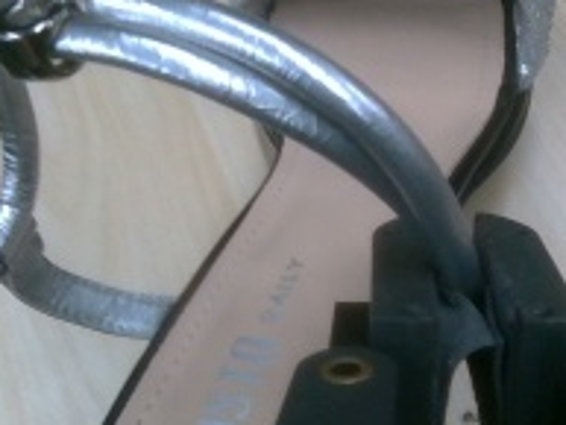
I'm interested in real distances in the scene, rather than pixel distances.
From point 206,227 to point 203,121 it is 4 cm.
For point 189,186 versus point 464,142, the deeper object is point 189,186.
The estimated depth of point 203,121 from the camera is 21 cm.
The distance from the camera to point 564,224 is 17 cm.
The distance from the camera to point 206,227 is 19 cm.
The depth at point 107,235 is 20 cm.
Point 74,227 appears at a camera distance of 20 cm.
